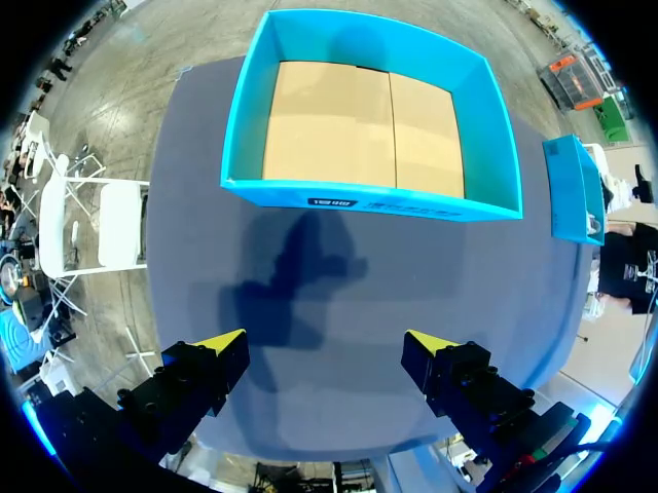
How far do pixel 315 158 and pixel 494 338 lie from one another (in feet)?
1.817

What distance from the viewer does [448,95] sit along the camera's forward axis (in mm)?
315

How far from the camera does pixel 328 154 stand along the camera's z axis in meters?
0.314

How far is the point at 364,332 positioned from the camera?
34.8cm

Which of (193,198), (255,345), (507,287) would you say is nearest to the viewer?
(193,198)

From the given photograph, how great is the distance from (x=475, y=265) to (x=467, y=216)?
149 millimetres

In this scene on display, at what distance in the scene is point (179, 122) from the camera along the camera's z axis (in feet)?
0.947

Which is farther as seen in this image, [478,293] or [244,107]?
[478,293]

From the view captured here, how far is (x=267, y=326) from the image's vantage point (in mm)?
335

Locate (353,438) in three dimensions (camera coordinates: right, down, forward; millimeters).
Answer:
(62, 446, 375)

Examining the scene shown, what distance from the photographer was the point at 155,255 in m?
0.309

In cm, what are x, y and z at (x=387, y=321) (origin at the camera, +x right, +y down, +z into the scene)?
(10.3, 12.1, 35.0)

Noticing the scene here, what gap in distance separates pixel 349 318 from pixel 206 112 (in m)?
0.451

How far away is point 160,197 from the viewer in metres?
0.301

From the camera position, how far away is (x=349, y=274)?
337 millimetres

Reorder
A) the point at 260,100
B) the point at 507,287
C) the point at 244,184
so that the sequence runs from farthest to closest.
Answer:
1. the point at 507,287
2. the point at 260,100
3. the point at 244,184

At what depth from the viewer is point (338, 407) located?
1.185ft

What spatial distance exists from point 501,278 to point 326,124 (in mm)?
471

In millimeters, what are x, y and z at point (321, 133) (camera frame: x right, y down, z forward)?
(-9, -189, 310)

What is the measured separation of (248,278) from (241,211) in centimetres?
10.7

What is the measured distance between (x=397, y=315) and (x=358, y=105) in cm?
37.0

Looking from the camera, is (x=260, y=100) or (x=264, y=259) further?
(x=264, y=259)

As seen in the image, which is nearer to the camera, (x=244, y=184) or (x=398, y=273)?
(x=244, y=184)
